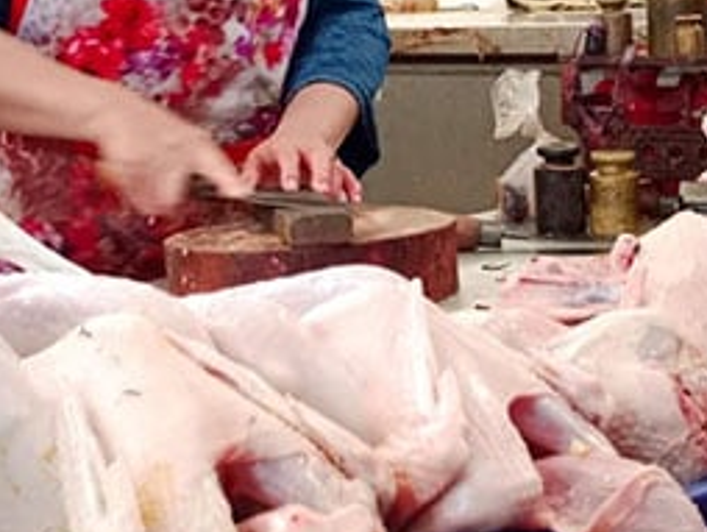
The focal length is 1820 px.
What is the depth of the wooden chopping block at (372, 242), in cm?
195.8
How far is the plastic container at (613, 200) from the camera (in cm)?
284.6
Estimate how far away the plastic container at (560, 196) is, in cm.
286.9
